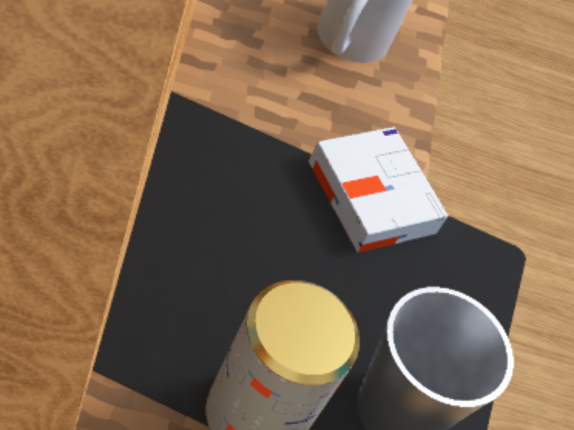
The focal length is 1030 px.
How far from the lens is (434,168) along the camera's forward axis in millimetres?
2000

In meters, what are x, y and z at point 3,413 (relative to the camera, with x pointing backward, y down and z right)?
(-0.454, 0.088, -0.125)

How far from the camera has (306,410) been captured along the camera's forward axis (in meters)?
0.607

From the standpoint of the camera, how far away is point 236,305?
73.1 cm

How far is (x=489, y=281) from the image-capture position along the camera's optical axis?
2.641 ft

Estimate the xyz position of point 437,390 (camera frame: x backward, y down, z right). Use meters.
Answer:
(-0.718, 0.118, 0.100)

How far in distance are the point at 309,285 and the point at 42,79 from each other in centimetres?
34.8

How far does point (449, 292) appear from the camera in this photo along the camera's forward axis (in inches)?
26.27

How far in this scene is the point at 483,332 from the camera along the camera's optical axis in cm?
67.2

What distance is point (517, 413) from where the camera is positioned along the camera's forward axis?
5.703 feet

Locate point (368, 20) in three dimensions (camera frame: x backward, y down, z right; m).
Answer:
(-0.867, -0.164, 0.068)

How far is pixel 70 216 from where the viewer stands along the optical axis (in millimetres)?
329

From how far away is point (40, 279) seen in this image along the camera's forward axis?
362 millimetres
